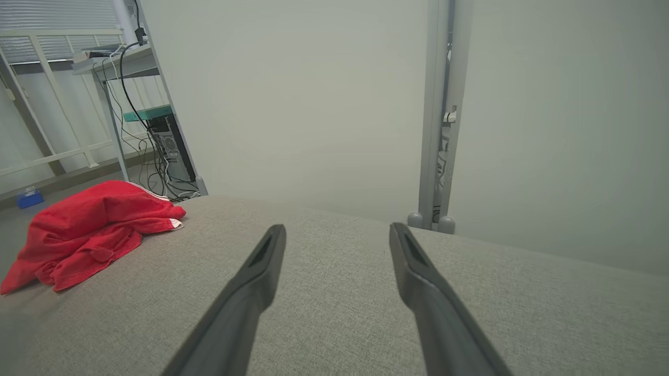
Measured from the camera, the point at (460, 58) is 48.1 cm away.
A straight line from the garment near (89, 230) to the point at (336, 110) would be 54.4 cm long.
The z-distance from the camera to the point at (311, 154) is 75.9 cm.
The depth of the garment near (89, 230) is 37.3 cm.
